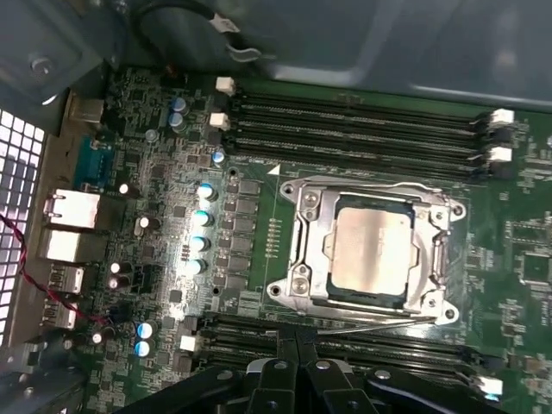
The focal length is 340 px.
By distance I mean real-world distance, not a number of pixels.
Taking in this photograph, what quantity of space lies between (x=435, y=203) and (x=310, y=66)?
10.3cm

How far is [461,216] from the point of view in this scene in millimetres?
189

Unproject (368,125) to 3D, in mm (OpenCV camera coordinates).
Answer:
(54, -49, 194)

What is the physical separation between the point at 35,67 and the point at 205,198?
93 millimetres

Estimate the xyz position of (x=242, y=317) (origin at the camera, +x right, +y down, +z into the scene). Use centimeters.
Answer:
(-1.7, 5.7, 18.5)

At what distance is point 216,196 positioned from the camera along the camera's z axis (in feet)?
0.635

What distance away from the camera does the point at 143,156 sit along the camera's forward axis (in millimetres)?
198

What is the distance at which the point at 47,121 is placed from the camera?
0.528 ft

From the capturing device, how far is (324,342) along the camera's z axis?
0.180 metres

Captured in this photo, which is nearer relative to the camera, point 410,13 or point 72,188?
point 410,13

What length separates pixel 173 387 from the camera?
0.312 ft

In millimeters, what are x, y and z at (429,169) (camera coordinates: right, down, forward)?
(87, -24, 191)

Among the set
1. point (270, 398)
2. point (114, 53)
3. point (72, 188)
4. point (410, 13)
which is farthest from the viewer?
point (72, 188)

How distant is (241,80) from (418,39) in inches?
3.82

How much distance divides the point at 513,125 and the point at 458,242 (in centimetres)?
7.7

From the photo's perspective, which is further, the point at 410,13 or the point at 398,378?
the point at 410,13

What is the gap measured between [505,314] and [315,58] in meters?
0.173

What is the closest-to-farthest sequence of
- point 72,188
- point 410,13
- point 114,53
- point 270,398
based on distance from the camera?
point 270,398, point 410,13, point 114,53, point 72,188

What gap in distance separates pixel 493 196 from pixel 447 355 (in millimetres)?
92

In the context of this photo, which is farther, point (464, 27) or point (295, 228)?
point (295, 228)

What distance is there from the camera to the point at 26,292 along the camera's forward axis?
0.158 m

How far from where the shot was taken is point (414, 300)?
17.9cm

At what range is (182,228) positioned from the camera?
192mm
